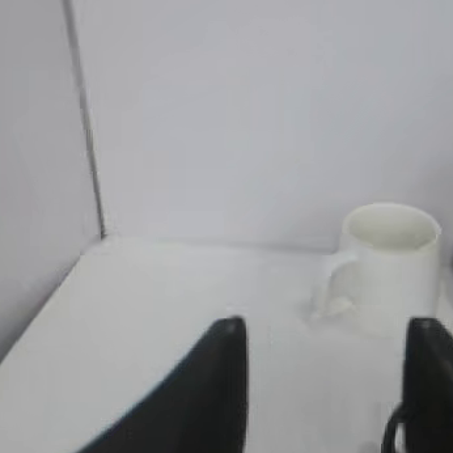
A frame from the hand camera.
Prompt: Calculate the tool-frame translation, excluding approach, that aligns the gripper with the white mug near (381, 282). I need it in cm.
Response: right 5.2 centimeters / down 17.6 centimeters

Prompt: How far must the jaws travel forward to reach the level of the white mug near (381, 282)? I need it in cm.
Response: 35.5 centimeters

